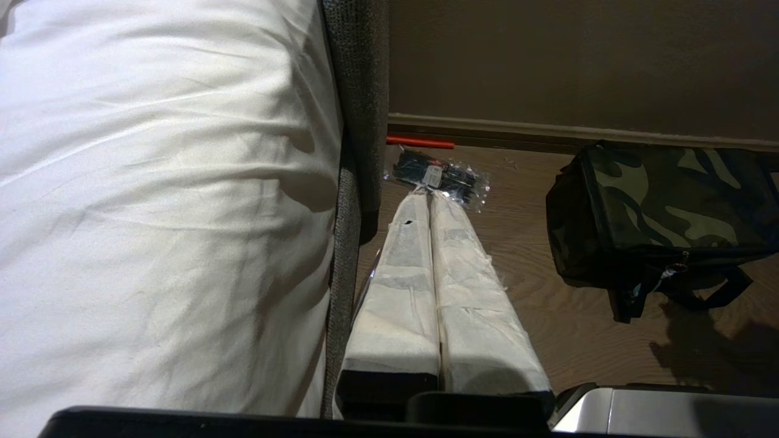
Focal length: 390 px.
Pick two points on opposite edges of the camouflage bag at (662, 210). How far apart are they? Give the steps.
Real size: about 28.1 cm
Endpoints: (662, 146), (662, 291)
Apparent size = 291 - 146 = 145 px
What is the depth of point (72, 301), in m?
0.168
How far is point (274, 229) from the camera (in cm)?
24.7
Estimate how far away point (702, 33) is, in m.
0.614
